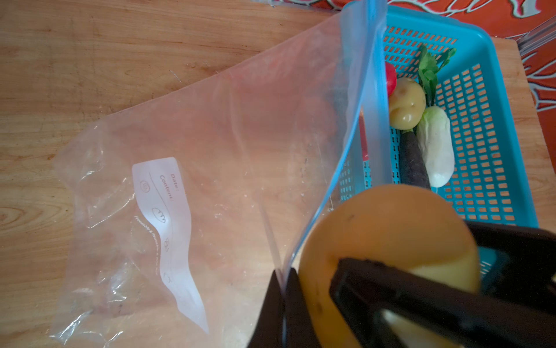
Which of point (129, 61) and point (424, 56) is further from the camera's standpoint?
point (424, 56)

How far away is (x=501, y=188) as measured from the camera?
0.931 feet

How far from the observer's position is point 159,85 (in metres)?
0.296

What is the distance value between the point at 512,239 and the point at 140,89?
40.1 centimetres

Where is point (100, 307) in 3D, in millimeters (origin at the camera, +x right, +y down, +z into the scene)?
(-220, 158, 235)

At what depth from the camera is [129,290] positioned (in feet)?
0.801

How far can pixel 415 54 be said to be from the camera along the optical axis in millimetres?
335

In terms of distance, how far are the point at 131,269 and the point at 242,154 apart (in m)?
0.200

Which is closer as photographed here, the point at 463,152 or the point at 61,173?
the point at 61,173

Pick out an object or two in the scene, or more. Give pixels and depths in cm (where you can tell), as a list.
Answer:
- yellow-orange fruit (388, 235)
- eggplant (413, 162): 32.5 cm
- red apple (390, 80)
- clear bag (210, 151)
- teal basket (451, 27): 29.7 cm
- radish (436, 144): 32.4 cm

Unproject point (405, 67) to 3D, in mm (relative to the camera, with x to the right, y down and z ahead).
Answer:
(226, -170, 356)

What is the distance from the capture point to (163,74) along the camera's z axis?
300 millimetres

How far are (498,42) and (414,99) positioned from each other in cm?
40.9

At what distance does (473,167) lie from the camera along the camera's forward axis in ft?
1.034

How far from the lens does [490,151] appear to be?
29.7 centimetres

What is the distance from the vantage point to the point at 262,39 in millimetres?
347

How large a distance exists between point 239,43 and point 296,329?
0.378m

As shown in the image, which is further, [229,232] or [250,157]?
[250,157]
